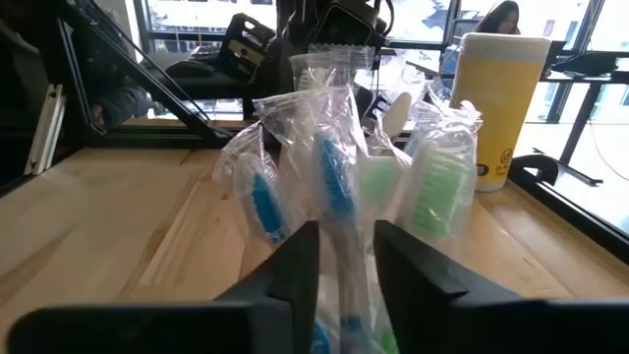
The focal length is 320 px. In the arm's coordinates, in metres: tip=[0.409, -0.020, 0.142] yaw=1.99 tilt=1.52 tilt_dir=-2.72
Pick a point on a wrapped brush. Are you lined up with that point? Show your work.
Wrapped brush: at (334, 201)
Going straight down, the gripper lands at: (346, 299)
Error right in the image: about -0.006 m
Error up in the image: about 0.016 m
Image right, in the arm's axes = (cos(yaw), sin(yaw)) = (cos(1.99), sin(1.99)) = (-0.407, 0.913)
Image up, in the arm's axes = (-sin(yaw), cos(yaw)) = (-0.913, -0.407)
Move = error right * image right + error up * image up = -0.006 * (-0.407, 0.913) + 0.016 * (-0.913, -0.407) = (-0.012, -0.012) m
Goal = tip + move = (0.409, -0.020) + (-0.012, -0.012) = (0.397, -0.032) m
Length of the move = sqrt((-0.012)^2 + (-0.012)^2) = 0.017 m
Lined up (within 0.02 m)? 0.017 < 0.02, so yes
